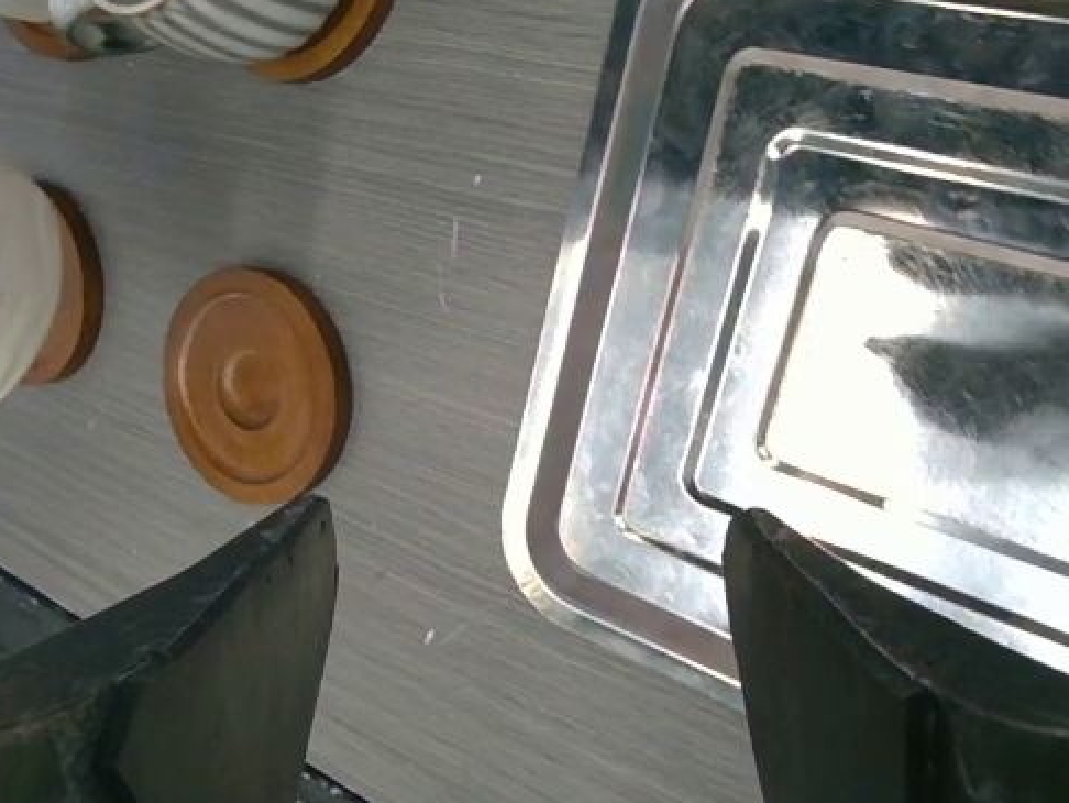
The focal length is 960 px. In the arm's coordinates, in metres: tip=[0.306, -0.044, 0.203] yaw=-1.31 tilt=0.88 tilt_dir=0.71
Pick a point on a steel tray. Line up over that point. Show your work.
Steel tray: pixel (660, 311)
Going straight down, the gripper lands at: (801, 407)
Gap right in the picture ≈ -0.050 m
Gap up in the picture ≈ 0.032 m
Picture right, in the arm's axes = (cos(yaw), sin(yaw)) = (cos(-1.31), sin(-1.31)) = (0.258, -0.966)
Picture up, in the arm's axes = (-sin(yaw), cos(yaw)) = (0.966, 0.258)
Move = gap right × picture right + gap up × picture up = -0.050 × (0.258, -0.966) + 0.032 × (0.966, 0.258) = (0.018, 0.057) m
Goal = tip + move = (0.306, -0.044) + (0.018, 0.057) = (0.324, 0.013) m
Distance to move = √(0.018² + 0.057²) = 0.060 m
Already lined up (within 0.02 m)? 0.060 ≥ 0.02, so no
